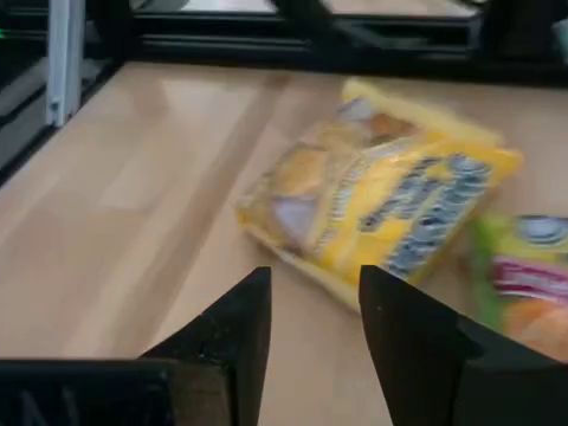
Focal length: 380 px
I need to center on the packet near [366, 199]. Shift left or right?
right
In the approach direction, what's the distance between the fingertips and the packet near [366, 199] (meters)? Just the number.
0.096
